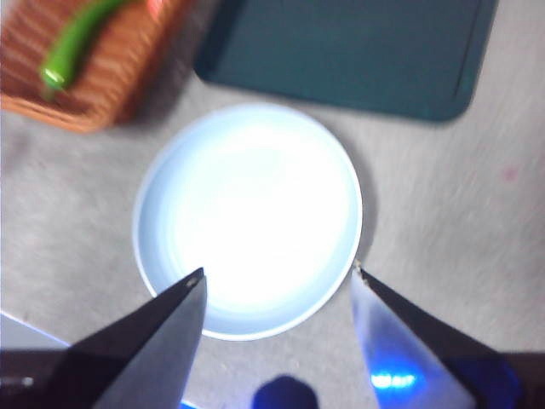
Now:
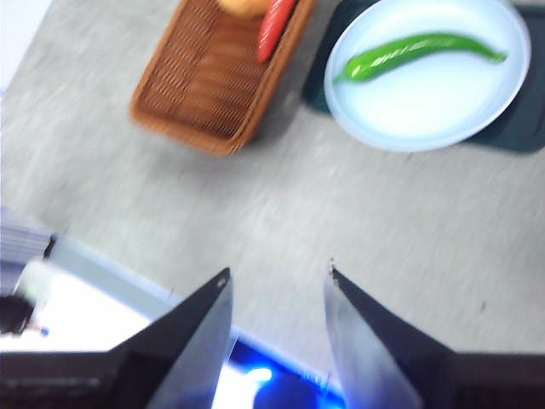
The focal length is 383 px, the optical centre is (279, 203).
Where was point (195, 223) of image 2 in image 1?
[61, 225]
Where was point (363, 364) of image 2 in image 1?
on the gripper
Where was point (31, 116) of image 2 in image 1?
out of view
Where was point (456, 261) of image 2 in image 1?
[370, 252]
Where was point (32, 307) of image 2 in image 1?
out of view
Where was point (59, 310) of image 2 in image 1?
out of view
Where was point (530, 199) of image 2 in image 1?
[449, 176]
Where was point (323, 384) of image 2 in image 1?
out of view
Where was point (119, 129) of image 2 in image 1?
out of view
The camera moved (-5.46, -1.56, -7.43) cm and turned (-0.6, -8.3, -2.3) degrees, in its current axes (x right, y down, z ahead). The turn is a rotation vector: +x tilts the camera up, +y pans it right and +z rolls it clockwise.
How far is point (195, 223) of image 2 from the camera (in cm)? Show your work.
Same point in image 1: (61, 225)
Lens distortion: small
Corrected for the turn = (61, 225) rotated by (0.6, 8.3, 2.3) degrees = (129, 213)
Disparity in x = 129 - 195 = -66 px
Pixels from centre = 129 - 279 = -150 px
Depth = (focal length · move right - pixels from centre · move ahead) / disparity = (383 · (-5.46) - (-150) · (-7.43)) / (-66) = (-2091.18 - 1114.5) / (-66) = -3205.68 / (-66) = 48.6 cm
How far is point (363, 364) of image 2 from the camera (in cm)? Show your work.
Same point in image 1: it moves with the camera, so can't triangulate
Depth by eye ≈ 9.2 cm
